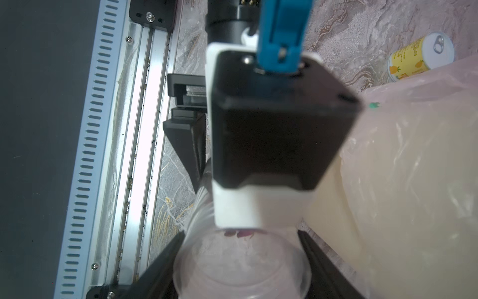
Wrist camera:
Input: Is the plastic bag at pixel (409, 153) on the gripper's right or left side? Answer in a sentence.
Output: In the photo, the plastic bag is found to the right of the gripper.
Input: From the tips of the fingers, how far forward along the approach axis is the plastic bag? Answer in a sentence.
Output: The axial distance from the jaws to the plastic bag is 47 millimeters.
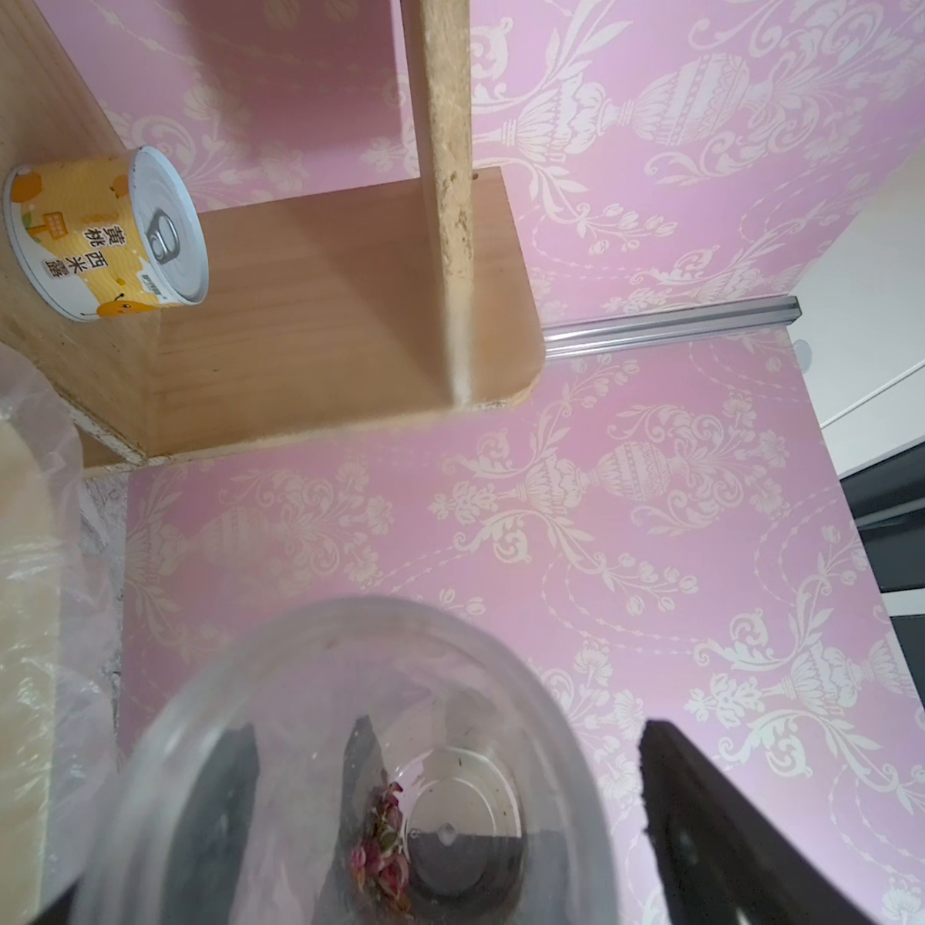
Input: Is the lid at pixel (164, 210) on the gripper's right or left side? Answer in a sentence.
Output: In the photo, the lid at pixel (164, 210) is found to the left of the gripper.
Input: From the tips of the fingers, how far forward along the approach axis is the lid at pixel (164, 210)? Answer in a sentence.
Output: The axial distance from the jaws to the lid at pixel (164, 210) is 238 millimeters.
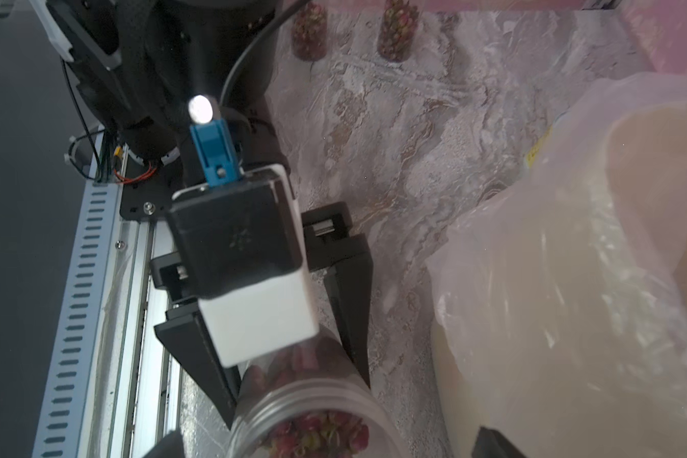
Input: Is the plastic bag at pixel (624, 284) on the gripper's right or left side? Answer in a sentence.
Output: In the photo, the plastic bag is found to the right of the gripper.
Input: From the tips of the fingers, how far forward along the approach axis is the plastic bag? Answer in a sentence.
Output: The axial distance from the jaws to the plastic bag is 42 millimeters.
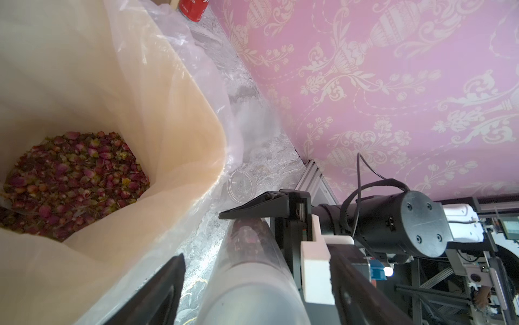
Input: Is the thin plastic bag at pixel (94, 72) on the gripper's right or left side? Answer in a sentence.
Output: In the photo, the thin plastic bag is found to the left of the gripper.
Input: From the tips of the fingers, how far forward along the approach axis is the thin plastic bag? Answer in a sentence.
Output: The axial distance from the jaws to the thin plastic bag is 174 millimeters.
